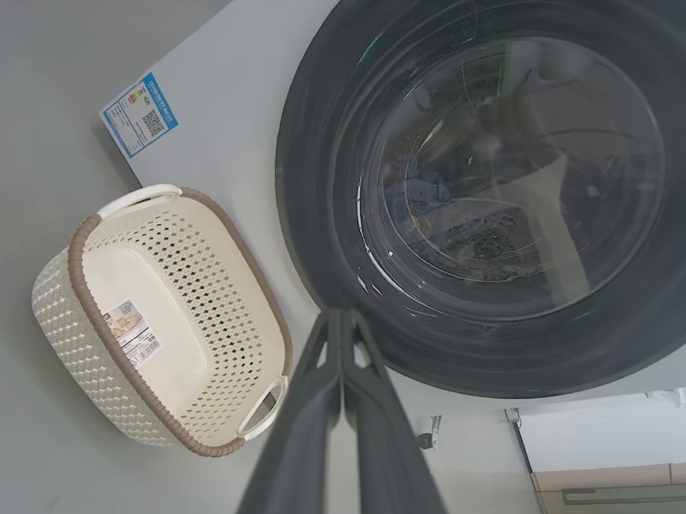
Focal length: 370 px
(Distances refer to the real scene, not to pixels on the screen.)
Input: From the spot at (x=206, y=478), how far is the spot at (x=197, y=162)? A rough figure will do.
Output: approximately 42 cm
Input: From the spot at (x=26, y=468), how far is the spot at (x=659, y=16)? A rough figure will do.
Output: approximately 66 cm
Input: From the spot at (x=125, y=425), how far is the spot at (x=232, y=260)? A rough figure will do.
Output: approximately 21 cm
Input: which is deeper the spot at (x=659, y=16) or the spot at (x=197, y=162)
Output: the spot at (x=197, y=162)
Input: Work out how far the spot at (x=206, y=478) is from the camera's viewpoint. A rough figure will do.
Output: approximately 50 cm
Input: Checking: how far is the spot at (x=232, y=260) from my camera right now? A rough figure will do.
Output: approximately 48 cm
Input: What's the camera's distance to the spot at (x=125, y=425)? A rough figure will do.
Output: approximately 35 cm
